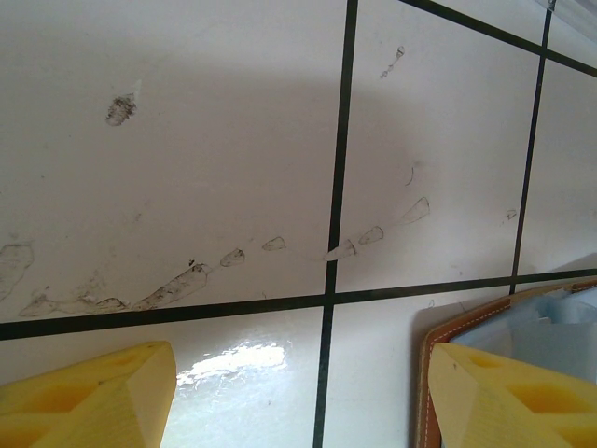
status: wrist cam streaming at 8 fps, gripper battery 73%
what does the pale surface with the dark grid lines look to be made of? glazed ceramic tile, by the look of it
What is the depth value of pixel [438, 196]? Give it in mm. 138 mm
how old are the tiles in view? can't tell from the photo
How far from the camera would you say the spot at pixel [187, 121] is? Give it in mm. 93 mm
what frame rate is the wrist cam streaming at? The wrist cam is streaming at 8 fps.
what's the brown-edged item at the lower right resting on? It's resting on the white tiled surface.
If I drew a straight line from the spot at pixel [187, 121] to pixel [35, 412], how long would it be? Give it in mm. 68 mm
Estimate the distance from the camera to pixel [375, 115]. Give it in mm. 120 mm
